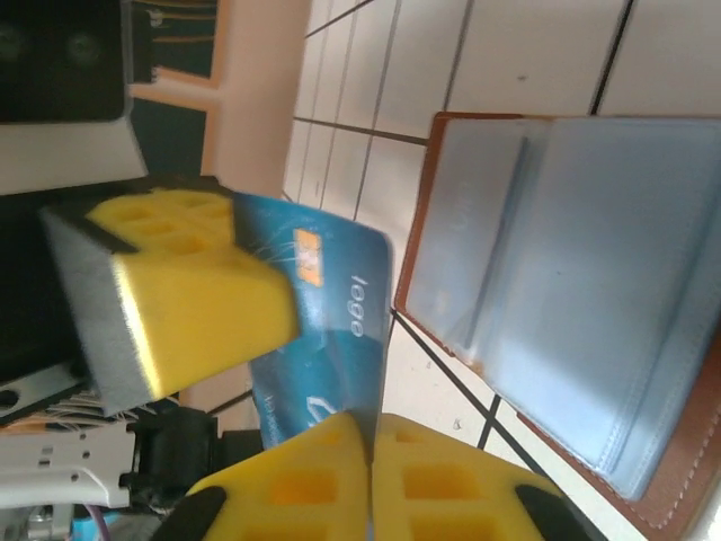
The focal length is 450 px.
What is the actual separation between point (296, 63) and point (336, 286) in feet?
1.98

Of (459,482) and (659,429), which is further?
(659,429)

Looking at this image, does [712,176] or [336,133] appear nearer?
[712,176]

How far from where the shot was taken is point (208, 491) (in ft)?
0.20

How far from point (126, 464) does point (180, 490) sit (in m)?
0.05

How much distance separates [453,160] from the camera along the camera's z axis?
0.667 ft

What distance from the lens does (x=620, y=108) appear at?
5.34 inches

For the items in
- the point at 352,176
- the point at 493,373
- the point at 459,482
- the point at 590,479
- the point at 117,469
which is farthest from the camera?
the point at 117,469

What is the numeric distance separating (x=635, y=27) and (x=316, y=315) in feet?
0.43

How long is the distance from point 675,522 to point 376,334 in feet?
0.31

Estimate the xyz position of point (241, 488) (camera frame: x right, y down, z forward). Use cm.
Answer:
(-1.7, 3.1, 6.3)

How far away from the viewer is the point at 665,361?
0.356 feet

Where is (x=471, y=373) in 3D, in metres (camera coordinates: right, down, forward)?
(0.048, 0.043, 0.193)

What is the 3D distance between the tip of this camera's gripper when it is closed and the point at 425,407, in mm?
141

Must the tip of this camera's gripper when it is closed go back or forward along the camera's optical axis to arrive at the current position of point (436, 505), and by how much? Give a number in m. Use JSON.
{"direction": "back", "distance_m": 0.035}

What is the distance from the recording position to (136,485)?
384mm

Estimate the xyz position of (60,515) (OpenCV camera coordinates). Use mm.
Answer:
(-258, 207, 379)

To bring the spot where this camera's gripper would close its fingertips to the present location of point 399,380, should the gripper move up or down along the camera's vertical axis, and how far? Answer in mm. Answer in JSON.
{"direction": "down", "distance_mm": 26}

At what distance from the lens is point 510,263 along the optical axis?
0.525 ft

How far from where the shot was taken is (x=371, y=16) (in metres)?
0.35

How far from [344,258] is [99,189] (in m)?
0.10

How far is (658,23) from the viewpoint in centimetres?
12.6

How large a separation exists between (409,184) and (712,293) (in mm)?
181

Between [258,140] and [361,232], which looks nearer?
[361,232]

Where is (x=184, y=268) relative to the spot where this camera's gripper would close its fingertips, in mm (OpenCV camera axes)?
(-39, -36, 1)

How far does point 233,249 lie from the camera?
105mm

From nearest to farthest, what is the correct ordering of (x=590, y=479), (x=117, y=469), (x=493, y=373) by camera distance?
(x=590, y=479)
(x=493, y=373)
(x=117, y=469)
